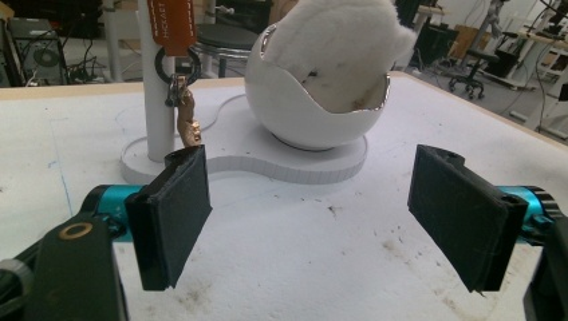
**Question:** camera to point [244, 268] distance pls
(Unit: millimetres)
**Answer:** 182 millimetres

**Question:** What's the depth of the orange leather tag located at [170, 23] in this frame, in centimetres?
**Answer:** 16.8 centimetres

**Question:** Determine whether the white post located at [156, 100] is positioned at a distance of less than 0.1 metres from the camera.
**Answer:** No

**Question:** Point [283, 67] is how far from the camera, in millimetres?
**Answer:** 235 millimetres

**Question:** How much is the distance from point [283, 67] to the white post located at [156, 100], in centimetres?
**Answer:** 10.1 centimetres

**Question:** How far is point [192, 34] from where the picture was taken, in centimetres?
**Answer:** 17.6 centimetres

